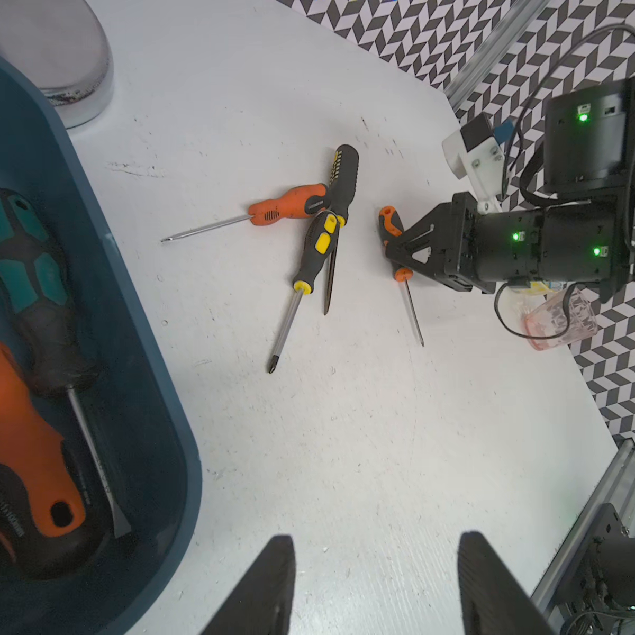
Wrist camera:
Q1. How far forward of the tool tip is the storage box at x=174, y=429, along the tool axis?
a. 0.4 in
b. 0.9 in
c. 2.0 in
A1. c.

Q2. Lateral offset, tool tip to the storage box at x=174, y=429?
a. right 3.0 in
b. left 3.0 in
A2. b.

